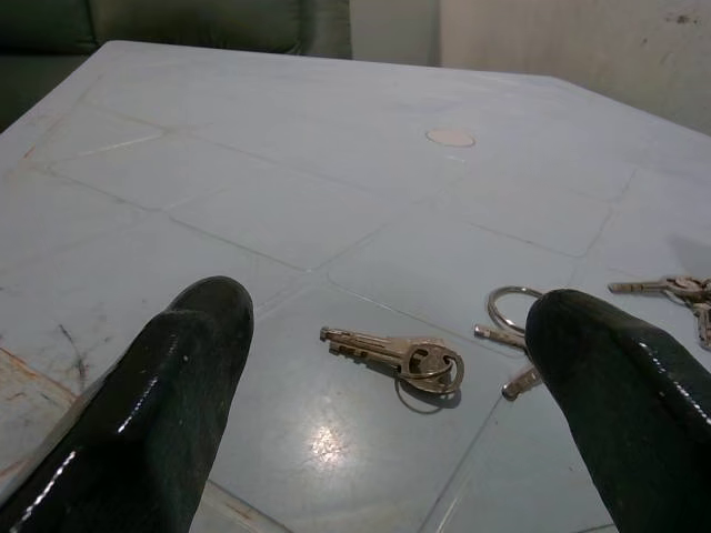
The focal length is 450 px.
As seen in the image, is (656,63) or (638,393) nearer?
(638,393)

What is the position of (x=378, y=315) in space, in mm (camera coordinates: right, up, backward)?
(10, -26, -218)

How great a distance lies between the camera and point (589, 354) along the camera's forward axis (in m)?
0.080

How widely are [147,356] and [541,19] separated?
1143 millimetres

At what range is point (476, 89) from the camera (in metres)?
0.693

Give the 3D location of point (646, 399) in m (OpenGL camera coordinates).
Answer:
(0.043, -0.020, -0.066)

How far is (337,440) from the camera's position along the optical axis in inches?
6.31

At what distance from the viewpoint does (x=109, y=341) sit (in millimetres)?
187

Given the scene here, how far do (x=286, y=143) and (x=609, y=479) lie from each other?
363 millimetres

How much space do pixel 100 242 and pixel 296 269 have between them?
0.354 feet

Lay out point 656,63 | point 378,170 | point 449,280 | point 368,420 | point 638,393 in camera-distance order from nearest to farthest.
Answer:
point 638,393, point 368,420, point 449,280, point 378,170, point 656,63

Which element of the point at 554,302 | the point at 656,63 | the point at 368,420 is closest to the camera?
the point at 554,302

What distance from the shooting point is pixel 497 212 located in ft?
1.071

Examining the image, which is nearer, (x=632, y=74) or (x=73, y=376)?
(x=73, y=376)

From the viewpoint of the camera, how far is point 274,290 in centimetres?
22.6

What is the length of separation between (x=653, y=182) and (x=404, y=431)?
38.3 centimetres

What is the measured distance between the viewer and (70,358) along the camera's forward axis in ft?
0.584

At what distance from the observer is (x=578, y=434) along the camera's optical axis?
84mm

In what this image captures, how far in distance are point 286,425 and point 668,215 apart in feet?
1.142

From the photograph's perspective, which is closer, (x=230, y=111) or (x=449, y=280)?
(x=449, y=280)

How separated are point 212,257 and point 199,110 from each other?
26.4 cm

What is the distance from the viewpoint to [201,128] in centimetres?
40.5

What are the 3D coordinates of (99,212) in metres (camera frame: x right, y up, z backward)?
(-0.155, 0.030, -0.269)
